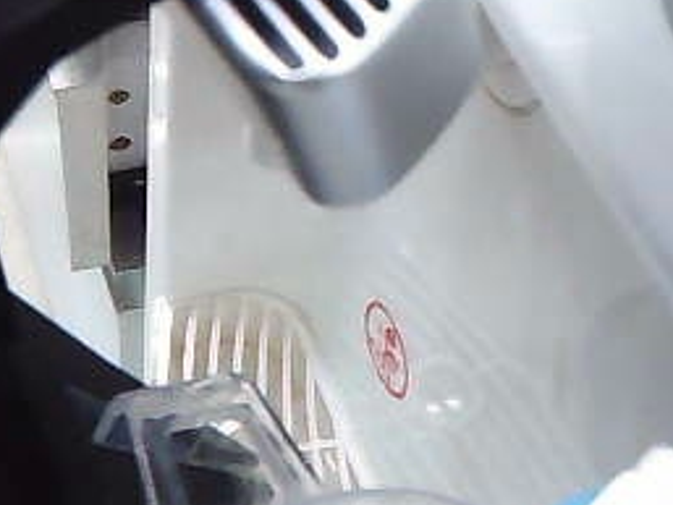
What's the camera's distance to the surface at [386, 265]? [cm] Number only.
29.4
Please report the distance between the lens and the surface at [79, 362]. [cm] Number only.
17.3
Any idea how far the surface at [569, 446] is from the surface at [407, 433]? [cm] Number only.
9.0
